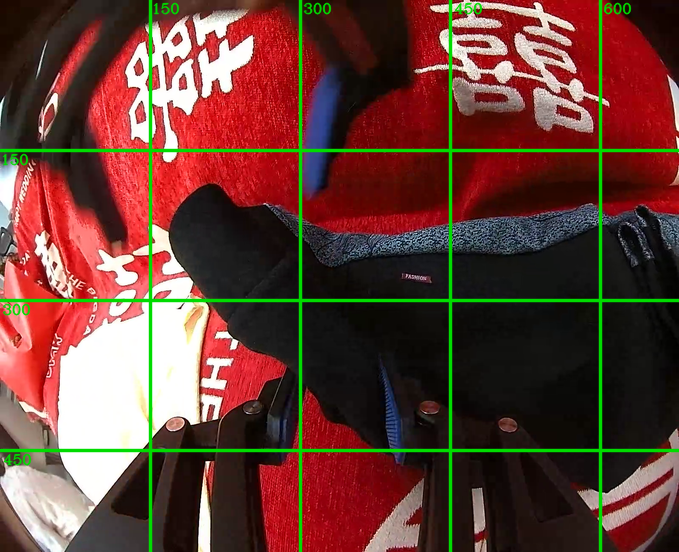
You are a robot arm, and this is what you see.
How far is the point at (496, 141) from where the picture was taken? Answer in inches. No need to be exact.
7
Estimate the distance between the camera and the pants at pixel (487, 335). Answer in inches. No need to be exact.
6
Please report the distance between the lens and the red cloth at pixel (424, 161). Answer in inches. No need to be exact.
9
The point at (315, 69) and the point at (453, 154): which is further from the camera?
point at (453, 154)
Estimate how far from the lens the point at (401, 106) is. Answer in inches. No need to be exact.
7
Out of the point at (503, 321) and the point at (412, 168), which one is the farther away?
point at (412, 168)
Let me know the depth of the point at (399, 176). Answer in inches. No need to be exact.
9
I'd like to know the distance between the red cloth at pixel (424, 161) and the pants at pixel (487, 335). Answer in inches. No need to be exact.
6
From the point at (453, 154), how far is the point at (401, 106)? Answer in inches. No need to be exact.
3
